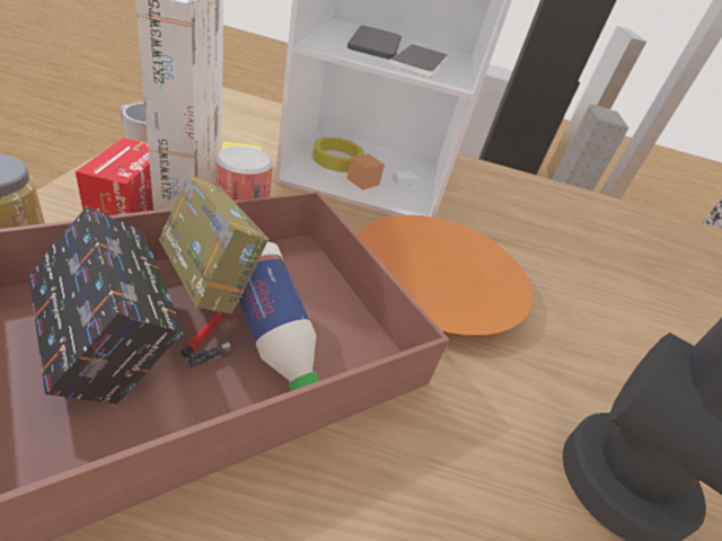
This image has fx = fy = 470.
(1) Tell me: the box seen at (117, 179) or the spot at pixel (41, 176), which is nearer the camera?
Solution: Out of the box seen at (117, 179) and the spot at pixel (41, 176), closest to the camera is the box seen at (117, 179).
(2) Tell me: the phone seen at (375, 42) or the pen seen at (202, 334), which is nearer the camera?
Solution: Out of the phone seen at (375, 42) and the pen seen at (202, 334), closest to the camera is the pen.
(3) Tell me: the spot at pixel (302, 321) or the spot at pixel (553, 32), which is nearer the camera?
Solution: Out of the spot at pixel (302, 321) and the spot at pixel (553, 32), closest to the camera is the spot at pixel (302, 321).
